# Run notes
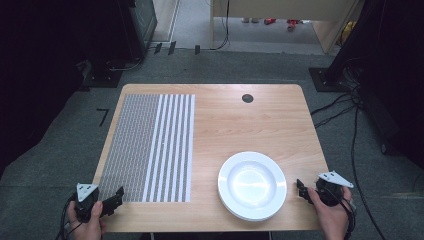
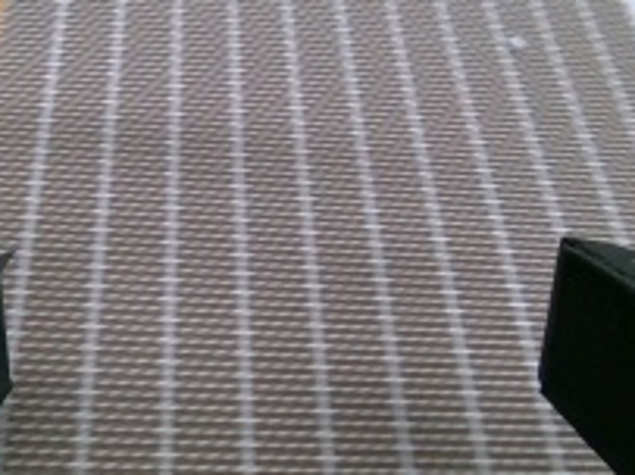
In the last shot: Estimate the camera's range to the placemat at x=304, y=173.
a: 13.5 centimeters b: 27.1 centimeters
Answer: a: 13.5 centimeters
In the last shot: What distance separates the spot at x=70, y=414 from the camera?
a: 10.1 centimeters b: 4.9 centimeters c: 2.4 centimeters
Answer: a: 10.1 centimeters
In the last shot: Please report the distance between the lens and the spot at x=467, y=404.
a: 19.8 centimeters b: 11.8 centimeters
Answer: b: 11.8 centimeters
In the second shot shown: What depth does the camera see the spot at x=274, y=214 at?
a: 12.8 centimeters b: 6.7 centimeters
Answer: a: 12.8 centimeters
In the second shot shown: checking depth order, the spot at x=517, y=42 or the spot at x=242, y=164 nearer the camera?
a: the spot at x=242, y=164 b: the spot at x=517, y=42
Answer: a: the spot at x=242, y=164
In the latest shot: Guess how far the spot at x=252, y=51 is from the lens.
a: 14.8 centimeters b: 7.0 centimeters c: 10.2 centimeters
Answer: a: 14.8 centimeters
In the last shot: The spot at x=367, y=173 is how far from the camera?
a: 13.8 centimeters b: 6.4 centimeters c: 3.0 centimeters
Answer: a: 13.8 centimeters
